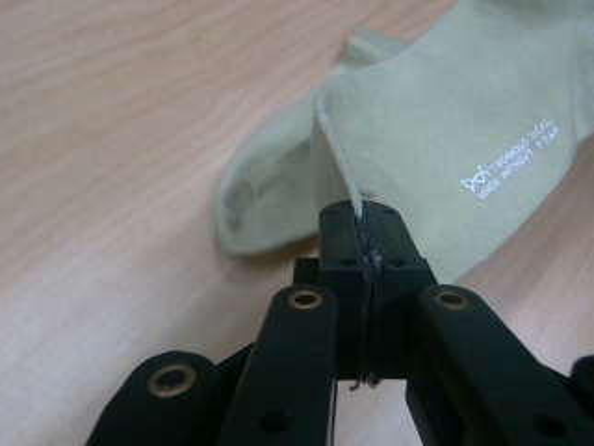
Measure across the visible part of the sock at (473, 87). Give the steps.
Actual size ≈ 7.1 cm
Endpoints: (424, 35), (560, 177)
Size in the image = √((560 − 424)² + (177 − 35)²) = 197 px
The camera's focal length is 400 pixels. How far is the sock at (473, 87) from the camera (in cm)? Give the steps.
Distance from the camera = focal length × actual size / size in the image = 400 × 7.1 / 197 = 14.4 cm
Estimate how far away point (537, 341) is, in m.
0.187
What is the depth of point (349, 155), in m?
0.122
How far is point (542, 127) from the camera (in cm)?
13.8
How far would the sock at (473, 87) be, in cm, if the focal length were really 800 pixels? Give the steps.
Distance from the camera = focal length × actual size / size in the image = 800 × 7.1 / 197 = 28.8 cm
